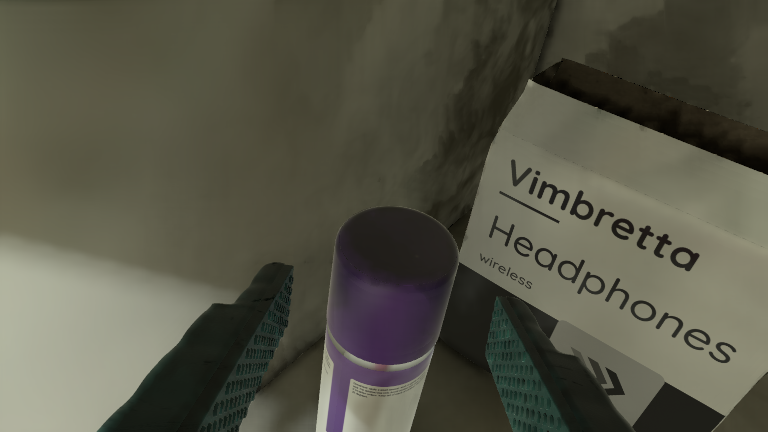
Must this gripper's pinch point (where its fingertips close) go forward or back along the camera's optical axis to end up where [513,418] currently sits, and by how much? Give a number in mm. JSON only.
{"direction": "back", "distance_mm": 46}

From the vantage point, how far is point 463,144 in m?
0.417

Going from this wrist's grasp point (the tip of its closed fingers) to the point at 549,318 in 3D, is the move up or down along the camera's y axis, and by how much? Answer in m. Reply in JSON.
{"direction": "down", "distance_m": 0.023}

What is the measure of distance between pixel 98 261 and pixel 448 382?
23.4cm

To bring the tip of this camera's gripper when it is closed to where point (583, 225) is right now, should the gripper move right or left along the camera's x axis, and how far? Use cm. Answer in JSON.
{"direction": "right", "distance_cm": 9.6}

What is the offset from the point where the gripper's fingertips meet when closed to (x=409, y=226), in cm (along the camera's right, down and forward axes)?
(0.7, -3.1, 0.2)

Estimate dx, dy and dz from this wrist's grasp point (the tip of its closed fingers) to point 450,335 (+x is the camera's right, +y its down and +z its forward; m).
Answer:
(0.042, 0.045, 0.165)

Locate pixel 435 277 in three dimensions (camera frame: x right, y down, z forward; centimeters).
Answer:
(1.8, 2.1, 18.9)

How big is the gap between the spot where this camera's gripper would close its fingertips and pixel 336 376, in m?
0.043

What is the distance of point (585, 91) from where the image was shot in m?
0.294

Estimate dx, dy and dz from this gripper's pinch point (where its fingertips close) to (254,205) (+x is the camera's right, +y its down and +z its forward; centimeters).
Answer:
(-6.0, -4.0, 4.0)

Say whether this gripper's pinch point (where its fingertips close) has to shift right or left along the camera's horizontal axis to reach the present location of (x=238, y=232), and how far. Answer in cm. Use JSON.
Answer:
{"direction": "left", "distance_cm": 6.7}

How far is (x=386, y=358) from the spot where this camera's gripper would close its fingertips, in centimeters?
1.8

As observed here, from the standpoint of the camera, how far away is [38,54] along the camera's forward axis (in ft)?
0.468

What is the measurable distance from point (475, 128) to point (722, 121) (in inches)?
7.30

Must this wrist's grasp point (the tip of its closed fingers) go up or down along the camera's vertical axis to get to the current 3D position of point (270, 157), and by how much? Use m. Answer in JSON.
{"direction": "up", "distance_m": 0.060}

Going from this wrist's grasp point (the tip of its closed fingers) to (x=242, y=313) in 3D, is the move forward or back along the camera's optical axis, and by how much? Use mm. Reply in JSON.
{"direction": "back", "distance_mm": 53}

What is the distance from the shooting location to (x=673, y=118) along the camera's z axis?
273 millimetres

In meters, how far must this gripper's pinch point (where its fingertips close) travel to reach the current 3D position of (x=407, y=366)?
0.026

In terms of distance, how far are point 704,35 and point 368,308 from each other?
0.340 m
